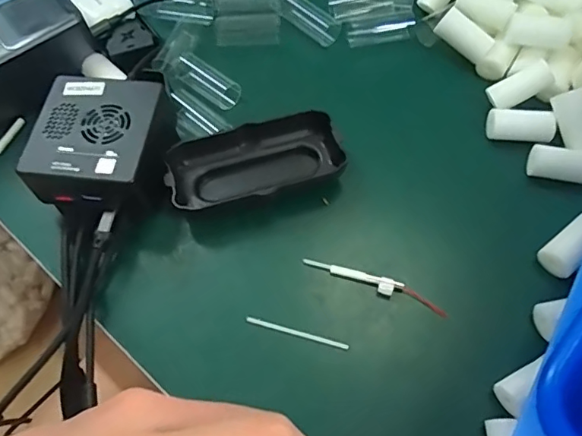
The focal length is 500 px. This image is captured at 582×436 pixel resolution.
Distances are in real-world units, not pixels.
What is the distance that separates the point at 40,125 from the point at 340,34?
0.756 ft

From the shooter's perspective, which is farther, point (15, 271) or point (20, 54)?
point (15, 271)

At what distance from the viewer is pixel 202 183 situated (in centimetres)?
33.5

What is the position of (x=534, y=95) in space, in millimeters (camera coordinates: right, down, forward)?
(169, -85, 345)

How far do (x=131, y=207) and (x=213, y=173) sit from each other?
2.27 inches

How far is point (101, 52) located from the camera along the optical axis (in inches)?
14.82

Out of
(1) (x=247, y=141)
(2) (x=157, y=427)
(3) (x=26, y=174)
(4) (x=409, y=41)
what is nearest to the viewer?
(2) (x=157, y=427)

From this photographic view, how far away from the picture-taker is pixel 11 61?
338 millimetres

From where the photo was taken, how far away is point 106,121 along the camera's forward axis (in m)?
0.30

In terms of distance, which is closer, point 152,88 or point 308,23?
point 152,88

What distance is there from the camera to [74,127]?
0.30m

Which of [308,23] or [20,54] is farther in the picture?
[308,23]

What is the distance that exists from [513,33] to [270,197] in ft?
0.71

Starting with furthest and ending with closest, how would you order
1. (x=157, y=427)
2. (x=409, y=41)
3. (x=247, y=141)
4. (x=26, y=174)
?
(x=409, y=41) → (x=247, y=141) → (x=26, y=174) → (x=157, y=427)

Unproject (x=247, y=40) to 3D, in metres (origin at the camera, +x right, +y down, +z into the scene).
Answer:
(-0.035, -0.140, 0.394)

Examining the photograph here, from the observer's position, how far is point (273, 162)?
1.124ft

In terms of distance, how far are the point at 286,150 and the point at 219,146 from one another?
0.04 m

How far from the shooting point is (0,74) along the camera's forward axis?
0.34 meters

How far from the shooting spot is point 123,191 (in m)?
0.31

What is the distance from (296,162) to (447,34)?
0.15 meters

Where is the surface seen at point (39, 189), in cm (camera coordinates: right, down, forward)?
(-15.3, -1.7, 30.4)

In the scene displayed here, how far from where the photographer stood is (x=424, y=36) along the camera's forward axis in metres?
0.39

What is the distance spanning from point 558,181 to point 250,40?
0.807 ft
